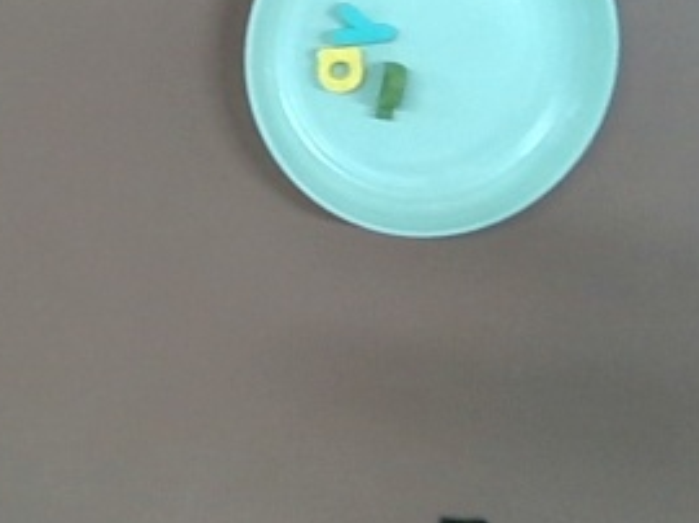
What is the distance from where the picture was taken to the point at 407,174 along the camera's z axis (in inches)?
22.70

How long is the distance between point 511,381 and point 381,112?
0.188m

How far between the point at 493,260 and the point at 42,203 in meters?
0.266

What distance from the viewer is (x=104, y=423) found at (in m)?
0.616

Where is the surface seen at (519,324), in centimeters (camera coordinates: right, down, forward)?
(9.9, 3.7, 62.2)

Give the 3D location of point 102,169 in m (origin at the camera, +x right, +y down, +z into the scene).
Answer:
(-0.143, -0.053, 0.563)

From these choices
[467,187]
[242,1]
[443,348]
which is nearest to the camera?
[242,1]

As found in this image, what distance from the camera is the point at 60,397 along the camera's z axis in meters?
0.608

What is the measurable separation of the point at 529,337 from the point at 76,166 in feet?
0.945

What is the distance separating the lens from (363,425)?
2.080ft

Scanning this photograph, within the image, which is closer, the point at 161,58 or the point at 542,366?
the point at 161,58

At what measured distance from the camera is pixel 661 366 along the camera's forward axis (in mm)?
640

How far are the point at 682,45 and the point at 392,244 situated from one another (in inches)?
7.71

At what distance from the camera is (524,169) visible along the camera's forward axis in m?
0.574

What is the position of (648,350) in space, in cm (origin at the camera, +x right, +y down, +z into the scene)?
(17.7, 5.2, 63.6)

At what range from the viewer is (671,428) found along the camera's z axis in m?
0.655

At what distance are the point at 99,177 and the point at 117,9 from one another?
0.319 feet

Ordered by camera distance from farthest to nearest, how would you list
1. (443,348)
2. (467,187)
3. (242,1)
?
(443,348), (467,187), (242,1)

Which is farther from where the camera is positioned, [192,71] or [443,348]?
[443,348]

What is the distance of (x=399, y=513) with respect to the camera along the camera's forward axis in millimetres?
657

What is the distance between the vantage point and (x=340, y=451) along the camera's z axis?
639 mm

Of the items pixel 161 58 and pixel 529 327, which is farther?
pixel 529 327

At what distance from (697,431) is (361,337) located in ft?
0.714
